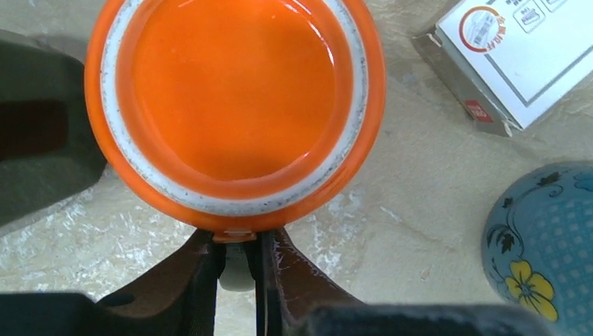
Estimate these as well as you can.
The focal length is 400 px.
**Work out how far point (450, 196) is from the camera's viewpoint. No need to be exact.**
20 cm.

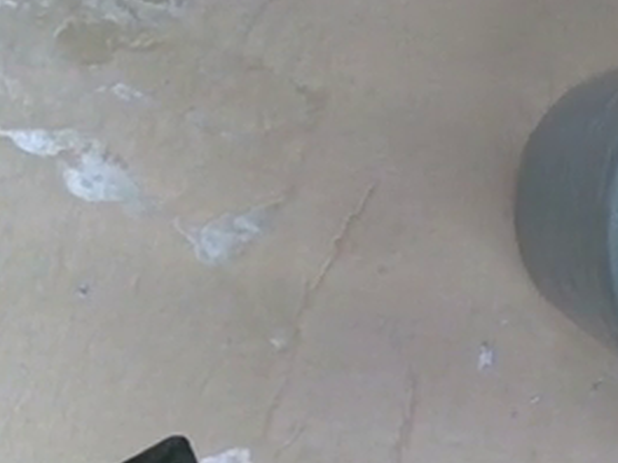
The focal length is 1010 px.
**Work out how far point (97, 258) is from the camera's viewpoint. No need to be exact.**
29 cm.

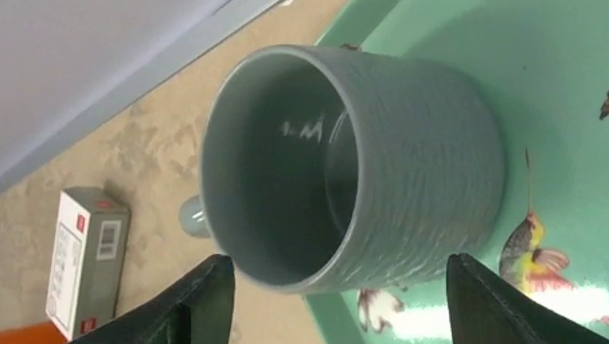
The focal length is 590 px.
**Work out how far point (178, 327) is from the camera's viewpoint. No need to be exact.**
10 cm.

